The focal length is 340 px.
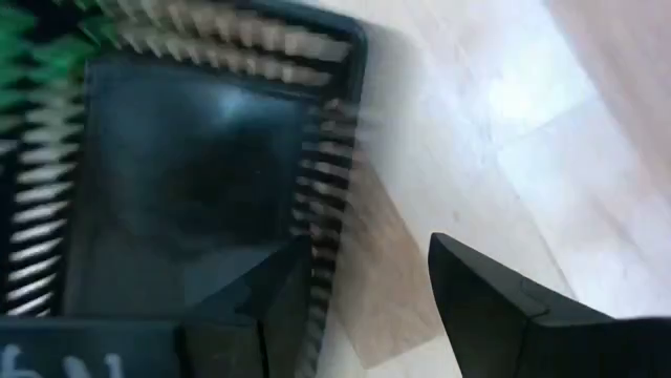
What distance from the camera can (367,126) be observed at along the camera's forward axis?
0.463 ft

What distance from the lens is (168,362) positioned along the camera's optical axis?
3.6 cm

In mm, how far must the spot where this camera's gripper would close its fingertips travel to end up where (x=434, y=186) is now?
45

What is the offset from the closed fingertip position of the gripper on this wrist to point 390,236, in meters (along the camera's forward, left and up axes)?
(0.033, -0.011, -0.001)

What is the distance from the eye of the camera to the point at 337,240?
145 millimetres

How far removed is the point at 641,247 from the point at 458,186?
7.0cm

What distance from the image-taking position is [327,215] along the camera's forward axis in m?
0.144

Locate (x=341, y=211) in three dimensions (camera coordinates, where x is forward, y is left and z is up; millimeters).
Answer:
(144, -1, -9)

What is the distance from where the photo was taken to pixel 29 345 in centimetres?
3.6

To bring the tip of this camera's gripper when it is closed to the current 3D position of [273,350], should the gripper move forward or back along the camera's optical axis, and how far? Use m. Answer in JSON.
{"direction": "back", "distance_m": 0.044}

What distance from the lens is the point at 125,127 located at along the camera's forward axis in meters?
0.145

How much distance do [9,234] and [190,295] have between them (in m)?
0.070

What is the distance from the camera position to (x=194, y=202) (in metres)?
0.148

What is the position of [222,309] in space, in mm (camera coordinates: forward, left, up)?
(60, 20, -21)

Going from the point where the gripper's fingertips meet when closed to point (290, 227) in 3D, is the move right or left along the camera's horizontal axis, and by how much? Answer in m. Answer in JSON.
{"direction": "left", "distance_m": 0.031}

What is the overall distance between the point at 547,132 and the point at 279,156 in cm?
10.7

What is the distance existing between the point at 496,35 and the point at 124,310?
0.194 meters

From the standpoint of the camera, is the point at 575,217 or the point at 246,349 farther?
the point at 575,217

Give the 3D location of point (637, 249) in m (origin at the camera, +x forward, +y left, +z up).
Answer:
(0.126, -0.113, -0.022)

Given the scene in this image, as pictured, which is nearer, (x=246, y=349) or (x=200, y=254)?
(x=246, y=349)

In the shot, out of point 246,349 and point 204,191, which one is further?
point 204,191

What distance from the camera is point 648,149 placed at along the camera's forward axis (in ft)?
0.407

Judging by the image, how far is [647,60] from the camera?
4.83 inches

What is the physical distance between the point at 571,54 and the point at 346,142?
92 millimetres

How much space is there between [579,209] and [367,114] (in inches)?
3.54
